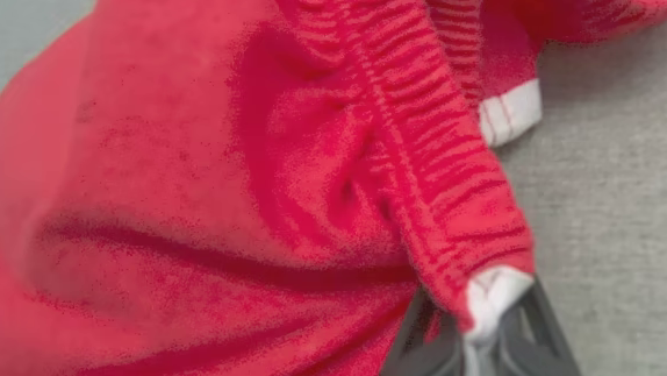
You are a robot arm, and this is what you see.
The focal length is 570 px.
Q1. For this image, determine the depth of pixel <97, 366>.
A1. 10.6 cm

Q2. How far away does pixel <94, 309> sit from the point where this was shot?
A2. 10.8 cm

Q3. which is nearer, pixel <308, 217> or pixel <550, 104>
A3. pixel <308, 217>

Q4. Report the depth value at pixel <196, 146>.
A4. 10.4 cm

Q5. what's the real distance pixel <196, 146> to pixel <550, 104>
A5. 8.0 cm

